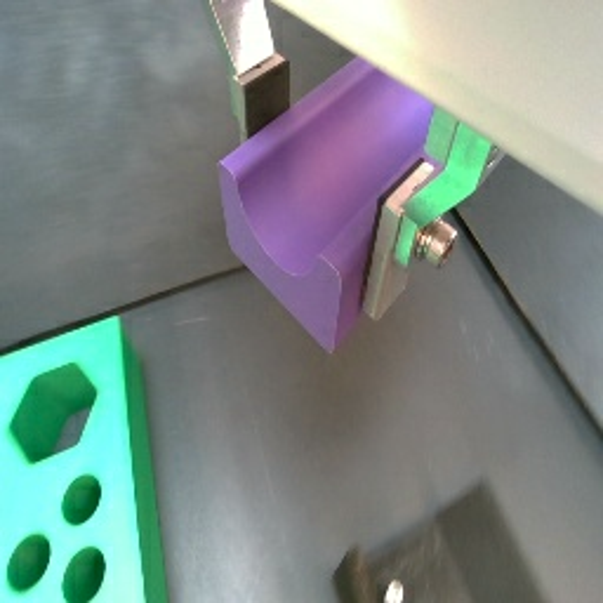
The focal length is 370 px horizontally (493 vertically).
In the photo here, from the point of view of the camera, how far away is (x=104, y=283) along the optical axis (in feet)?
1.043

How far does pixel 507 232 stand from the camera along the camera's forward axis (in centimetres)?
34.8

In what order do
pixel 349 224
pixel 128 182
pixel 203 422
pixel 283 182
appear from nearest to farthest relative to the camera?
pixel 349 224 → pixel 283 182 → pixel 203 422 → pixel 128 182

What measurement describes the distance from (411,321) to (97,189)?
0.926 ft

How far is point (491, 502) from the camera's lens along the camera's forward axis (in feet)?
0.749

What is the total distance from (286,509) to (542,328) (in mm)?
246

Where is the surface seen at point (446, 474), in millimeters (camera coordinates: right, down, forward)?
(113, 95, 272)

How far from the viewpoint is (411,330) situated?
327 millimetres

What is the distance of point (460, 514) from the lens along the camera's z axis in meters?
0.240

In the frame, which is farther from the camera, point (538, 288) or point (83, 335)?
point (538, 288)

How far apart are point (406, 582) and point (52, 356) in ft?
0.860

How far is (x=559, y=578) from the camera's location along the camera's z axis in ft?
0.797

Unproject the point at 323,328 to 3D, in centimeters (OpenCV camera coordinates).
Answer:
(1.1, 0.7, 13.9)

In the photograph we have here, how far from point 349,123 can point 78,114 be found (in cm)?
23.9

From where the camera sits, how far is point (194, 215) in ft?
1.075

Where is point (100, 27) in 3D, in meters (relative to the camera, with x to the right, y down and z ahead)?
(-0.153, -0.164, 0.288)

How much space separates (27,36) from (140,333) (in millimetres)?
189

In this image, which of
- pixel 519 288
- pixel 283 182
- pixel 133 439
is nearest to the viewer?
pixel 283 182

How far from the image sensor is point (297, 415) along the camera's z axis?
29.0 cm

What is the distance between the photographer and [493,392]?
0.990 feet

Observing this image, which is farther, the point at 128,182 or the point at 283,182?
the point at 128,182

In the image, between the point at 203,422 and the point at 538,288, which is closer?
the point at 203,422

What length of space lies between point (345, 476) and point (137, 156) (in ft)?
0.839
